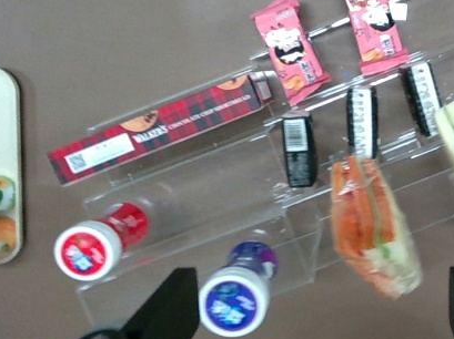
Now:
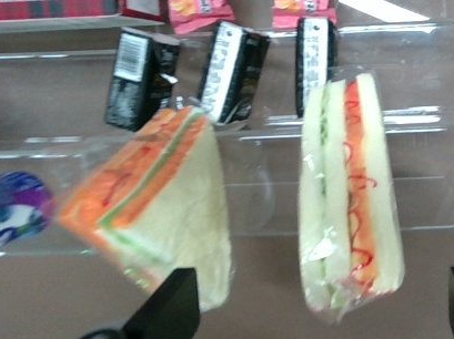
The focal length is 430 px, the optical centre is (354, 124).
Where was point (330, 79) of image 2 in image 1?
[442, 102]
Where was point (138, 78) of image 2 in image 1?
[305, 148]
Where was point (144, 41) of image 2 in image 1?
[302, 120]
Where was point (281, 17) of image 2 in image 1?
[367, 66]
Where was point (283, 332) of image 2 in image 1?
[434, 304]
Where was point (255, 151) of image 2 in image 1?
hidden
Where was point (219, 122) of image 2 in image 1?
[372, 159]
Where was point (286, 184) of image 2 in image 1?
[401, 189]
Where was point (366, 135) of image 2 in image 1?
out of view
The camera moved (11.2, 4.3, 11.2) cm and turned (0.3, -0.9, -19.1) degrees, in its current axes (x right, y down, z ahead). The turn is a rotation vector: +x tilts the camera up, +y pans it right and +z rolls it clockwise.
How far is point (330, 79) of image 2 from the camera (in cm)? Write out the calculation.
Same point in image 1: (442, 102)
Lens distortion: small
Without the rotation = (442, 102) rotated by (-0.3, 0.9, 19.1) degrees = (451, 135)
Parallax in x = 451 - 330 = 121 px
Pixels from centre = 451 - 354 = 97 px
Depth = (focal length * move right - pixels from centre * move ahead) / parallax = (430 * 11.2 - 97 * 11.2) / 121 = (4816 - 1086.4) / 121 = 3729.6 / 121 = 30.8 cm
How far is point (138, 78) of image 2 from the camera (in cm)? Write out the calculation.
Same point in image 1: (305, 148)
Lens distortion: small
Without the rotation = (305, 148) rotated by (-0.3, 0.9, 19.1) degrees = (306, 134)
Parallax in x = 306 - 138 = 168 px
Pixels from centre = 306 - 354 = -48 px
Depth = (focal length * move right - pixels from centre * move ahead) / parallax = (430 * 11.2 - (-48) * 11.2) / 168 = (4816 - (-537.6)) / 168 = 5353.6 / 168 = 31.9 cm
